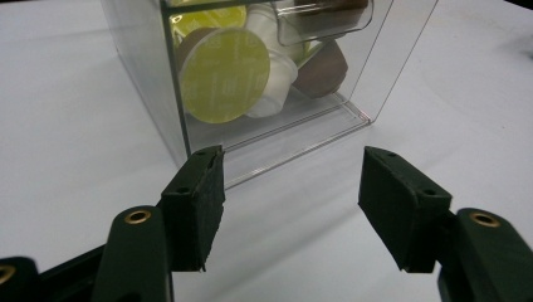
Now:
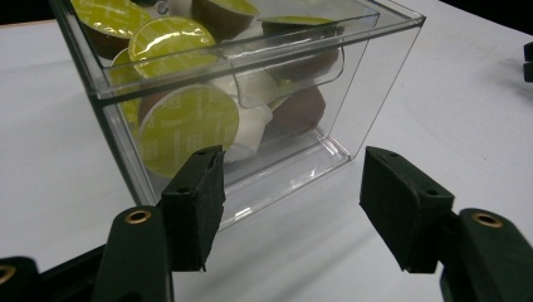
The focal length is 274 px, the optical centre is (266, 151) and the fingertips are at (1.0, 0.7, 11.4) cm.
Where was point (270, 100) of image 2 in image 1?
[297, 58]
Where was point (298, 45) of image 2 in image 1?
out of view
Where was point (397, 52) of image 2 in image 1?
[418, 17]
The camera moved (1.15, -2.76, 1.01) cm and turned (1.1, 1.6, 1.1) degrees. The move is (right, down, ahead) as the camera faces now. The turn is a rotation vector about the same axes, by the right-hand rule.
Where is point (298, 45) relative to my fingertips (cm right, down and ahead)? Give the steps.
Match in image 1: out of view, so can't triangulate
Depth by eye: about 11.0 cm
Right of the camera = (x - centre x) * depth / focal length = (298 - 266) * 11.0 / 274 = 1.3 cm
Down from the camera = (y - centre y) * depth / focal length = (45 - 151) * 11.0 / 274 = -4.3 cm
Offset = (right, down, depth) - fingertips = (1.3, -4.3, 11.0) - (1.0, 0.7, 11.4) = (0.3, -5.0, -0.4) cm
Would closing now pinch that exact spot? no
